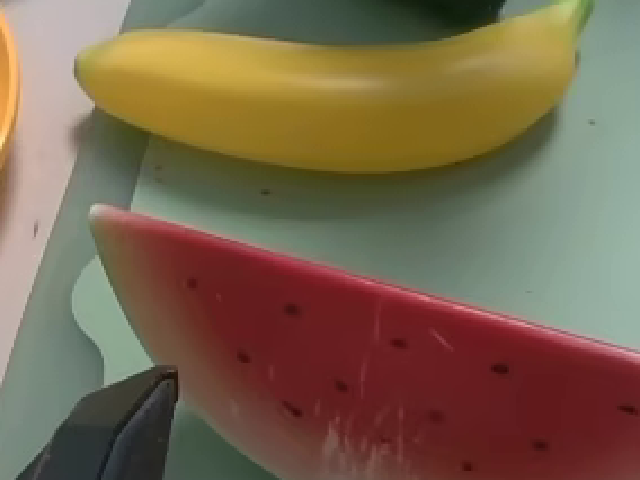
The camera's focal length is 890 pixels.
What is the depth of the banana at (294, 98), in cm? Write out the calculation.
Physical span ≈ 14.1 cm
Edges: (113, 115), (573, 72)
Span in the image = sqrt((573 - 113)^2 + (115 - 72)^2) = 462 px
Depth = focal length * physical span / span in the image = 890 * 14.1 / 462 = 27.2 cm
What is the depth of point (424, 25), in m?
0.304
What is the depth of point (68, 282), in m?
0.256
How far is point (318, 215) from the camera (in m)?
0.264
